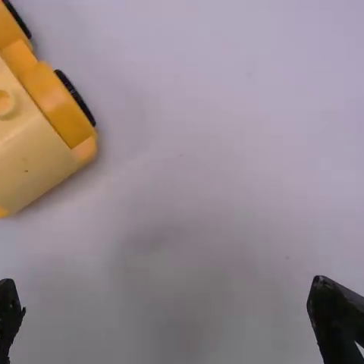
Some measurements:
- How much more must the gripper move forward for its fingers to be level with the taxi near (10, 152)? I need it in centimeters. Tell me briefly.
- It's 2.1 centimetres.
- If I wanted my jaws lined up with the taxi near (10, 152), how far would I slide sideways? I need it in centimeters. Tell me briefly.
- Close to 5.0 centimetres left.
